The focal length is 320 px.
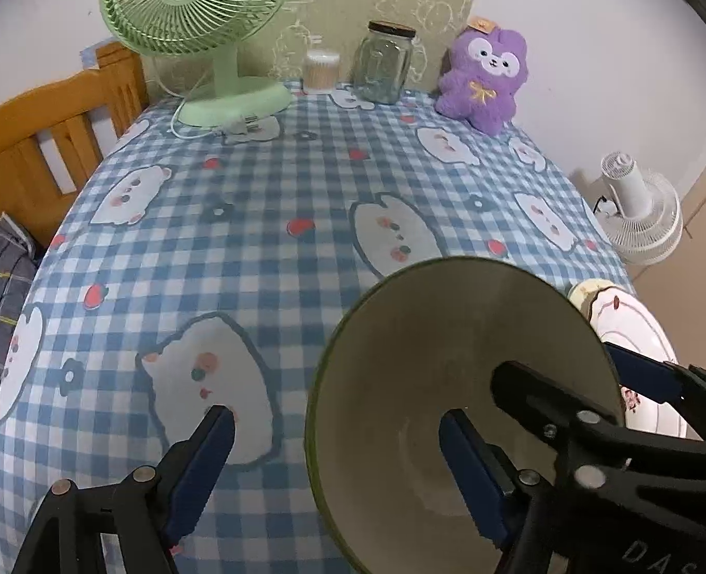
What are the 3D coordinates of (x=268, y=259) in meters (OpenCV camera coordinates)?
(-0.064, -0.022, 0.238)

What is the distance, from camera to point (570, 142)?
0.611 m

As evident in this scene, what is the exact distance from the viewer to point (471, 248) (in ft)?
0.926

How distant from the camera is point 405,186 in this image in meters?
0.321

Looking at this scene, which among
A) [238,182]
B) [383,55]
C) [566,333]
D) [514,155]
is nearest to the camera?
[566,333]

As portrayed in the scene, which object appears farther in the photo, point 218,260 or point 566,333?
point 218,260

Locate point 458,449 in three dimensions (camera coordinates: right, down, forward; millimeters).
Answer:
(34, 50, 88)

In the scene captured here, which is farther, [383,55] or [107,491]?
[383,55]

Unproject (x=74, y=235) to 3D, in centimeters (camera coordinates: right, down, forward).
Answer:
(-27.3, -6.3, 22.4)

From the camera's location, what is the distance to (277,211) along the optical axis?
270 mm

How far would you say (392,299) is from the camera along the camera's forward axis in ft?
0.364

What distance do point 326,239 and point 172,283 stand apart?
0.418 ft

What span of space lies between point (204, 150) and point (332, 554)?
398 mm

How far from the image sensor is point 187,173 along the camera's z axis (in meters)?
0.291

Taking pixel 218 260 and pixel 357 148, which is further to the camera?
pixel 357 148

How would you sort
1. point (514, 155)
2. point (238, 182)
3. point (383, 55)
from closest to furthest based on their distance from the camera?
point (238, 182) < point (383, 55) < point (514, 155)

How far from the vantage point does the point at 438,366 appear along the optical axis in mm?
133

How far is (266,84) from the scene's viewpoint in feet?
1.366

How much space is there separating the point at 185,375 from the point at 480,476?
176 mm

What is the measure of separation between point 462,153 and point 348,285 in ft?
0.940

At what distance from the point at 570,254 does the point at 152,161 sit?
0.503m

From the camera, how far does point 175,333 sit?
190mm

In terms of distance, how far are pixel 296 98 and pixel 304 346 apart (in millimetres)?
410
